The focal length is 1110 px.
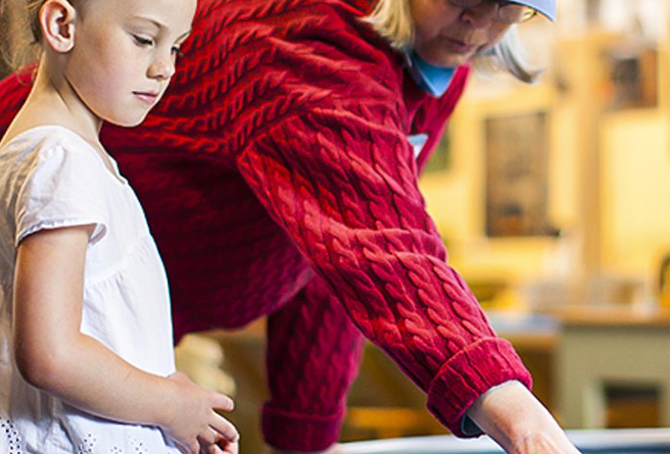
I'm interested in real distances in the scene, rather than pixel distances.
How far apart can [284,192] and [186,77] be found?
0.20 metres

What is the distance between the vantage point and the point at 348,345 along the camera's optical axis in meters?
1.39

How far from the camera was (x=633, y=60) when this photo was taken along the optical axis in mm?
5686

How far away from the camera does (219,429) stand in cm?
93

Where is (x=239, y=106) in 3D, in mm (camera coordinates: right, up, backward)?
(-91, 115, -1064)

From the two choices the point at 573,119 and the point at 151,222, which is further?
the point at 573,119

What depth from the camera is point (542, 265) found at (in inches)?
248

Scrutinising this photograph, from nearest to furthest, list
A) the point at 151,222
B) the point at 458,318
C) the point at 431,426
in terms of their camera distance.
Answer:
the point at 458,318
the point at 151,222
the point at 431,426

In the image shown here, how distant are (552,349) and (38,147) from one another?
11.2 ft

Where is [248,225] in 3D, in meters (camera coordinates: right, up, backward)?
(-0.09, 0.00, -1.20)

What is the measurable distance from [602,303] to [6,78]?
391 cm

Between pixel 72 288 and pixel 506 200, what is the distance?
5805mm

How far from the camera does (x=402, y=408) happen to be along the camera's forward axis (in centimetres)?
448

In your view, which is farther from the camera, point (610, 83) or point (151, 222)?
point (610, 83)

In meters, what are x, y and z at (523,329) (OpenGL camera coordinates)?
(0.73, -0.40, -4.26)

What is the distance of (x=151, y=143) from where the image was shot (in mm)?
1143

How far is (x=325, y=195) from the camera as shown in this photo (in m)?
0.98

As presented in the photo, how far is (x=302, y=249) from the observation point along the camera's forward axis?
973 millimetres

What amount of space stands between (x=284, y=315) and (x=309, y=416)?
0.46ft

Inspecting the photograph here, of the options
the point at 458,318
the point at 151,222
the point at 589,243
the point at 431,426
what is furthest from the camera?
the point at 589,243

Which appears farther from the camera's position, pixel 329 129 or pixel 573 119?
pixel 573 119

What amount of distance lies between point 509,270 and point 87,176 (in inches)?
225

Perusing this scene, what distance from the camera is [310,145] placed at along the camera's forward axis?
38.9 inches
